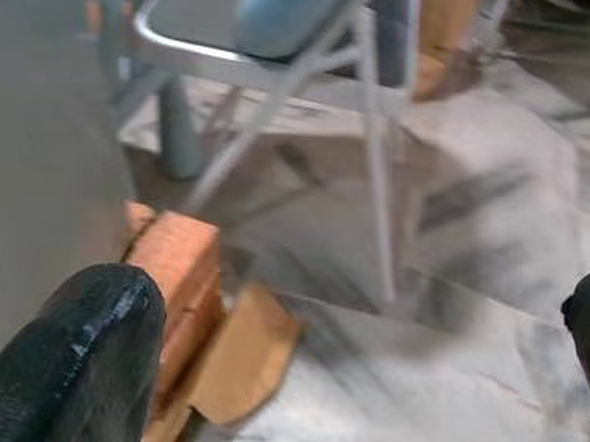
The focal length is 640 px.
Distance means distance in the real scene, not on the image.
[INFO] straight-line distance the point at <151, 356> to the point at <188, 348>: 83cm
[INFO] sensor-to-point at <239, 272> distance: 111cm
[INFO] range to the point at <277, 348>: 96cm
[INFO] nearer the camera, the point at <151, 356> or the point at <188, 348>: The point at <151, 356>
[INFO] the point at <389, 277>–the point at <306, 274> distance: 15cm
